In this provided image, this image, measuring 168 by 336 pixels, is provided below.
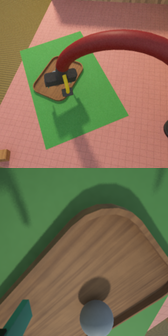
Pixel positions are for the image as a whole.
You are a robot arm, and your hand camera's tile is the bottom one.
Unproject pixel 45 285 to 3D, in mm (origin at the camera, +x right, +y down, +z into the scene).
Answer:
(-42, 37, 132)

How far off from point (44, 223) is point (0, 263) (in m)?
0.06

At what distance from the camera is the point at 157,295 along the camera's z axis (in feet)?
0.60

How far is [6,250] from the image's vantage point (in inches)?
4.09

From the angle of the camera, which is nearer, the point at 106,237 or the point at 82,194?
the point at 82,194

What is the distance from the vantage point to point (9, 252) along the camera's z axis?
0.10 m

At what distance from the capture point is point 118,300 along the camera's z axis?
17.9cm

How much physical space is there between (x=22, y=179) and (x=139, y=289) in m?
0.18

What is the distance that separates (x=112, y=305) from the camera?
18.2 cm

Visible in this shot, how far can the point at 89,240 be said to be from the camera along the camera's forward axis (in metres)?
0.11

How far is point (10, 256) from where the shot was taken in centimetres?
10.8

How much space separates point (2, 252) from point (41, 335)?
16.4cm

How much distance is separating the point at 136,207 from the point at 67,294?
12.1 centimetres

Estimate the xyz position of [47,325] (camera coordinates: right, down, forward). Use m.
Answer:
(-0.055, 0.112, 0.182)

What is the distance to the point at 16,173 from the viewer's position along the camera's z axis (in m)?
0.08
